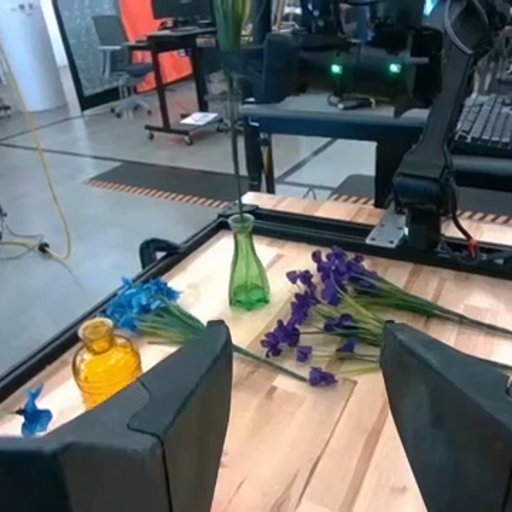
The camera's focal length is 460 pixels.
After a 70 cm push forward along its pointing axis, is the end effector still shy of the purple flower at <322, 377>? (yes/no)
No

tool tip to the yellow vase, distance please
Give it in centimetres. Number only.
37.5

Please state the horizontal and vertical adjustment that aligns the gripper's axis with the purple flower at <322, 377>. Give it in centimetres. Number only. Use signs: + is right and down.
(+5.1, +24.9)

